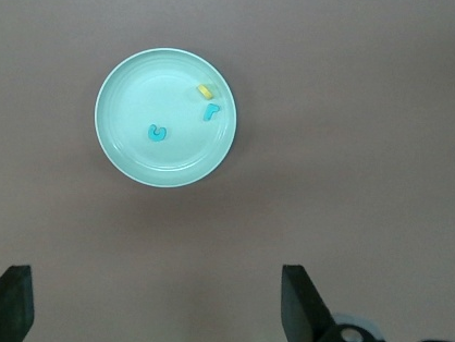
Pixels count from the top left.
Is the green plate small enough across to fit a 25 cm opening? yes
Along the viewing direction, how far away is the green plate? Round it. 61 cm
